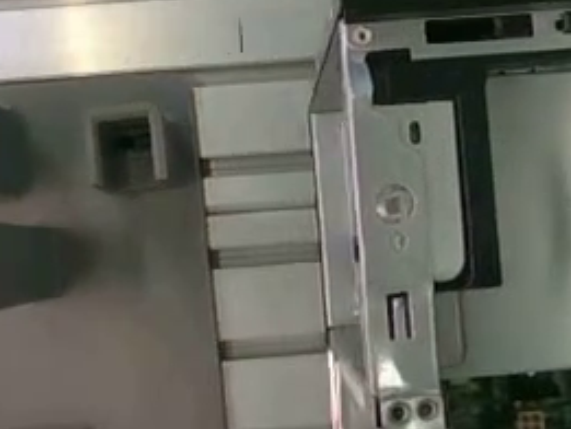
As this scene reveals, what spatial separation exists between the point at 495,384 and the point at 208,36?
7.57 inches

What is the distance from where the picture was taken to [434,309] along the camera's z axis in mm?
207

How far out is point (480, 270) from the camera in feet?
0.689

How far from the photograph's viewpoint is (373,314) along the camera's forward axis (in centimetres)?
20.6

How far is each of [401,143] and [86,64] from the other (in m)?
0.211

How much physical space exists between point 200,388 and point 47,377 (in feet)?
0.213

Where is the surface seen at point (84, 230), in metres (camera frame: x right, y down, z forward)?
(-0.086, 0.007, 0.370)

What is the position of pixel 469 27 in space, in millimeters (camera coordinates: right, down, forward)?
(45, -46, 212)

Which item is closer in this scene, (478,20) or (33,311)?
(478,20)

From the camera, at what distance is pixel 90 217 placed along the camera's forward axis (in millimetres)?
370

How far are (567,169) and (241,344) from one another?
19.4 cm

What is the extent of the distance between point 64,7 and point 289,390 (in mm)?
194

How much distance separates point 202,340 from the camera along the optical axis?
14.59 inches

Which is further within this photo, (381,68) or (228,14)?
(228,14)

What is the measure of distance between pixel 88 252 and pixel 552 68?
219 millimetres

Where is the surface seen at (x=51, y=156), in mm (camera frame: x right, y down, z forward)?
(-100, -25, 371)

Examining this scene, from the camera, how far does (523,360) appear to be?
0.220m

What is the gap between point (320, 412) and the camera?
37.6 centimetres

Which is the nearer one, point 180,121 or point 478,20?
point 478,20

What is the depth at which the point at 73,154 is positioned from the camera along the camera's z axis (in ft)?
1.219

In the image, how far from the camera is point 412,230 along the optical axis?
0.679ft
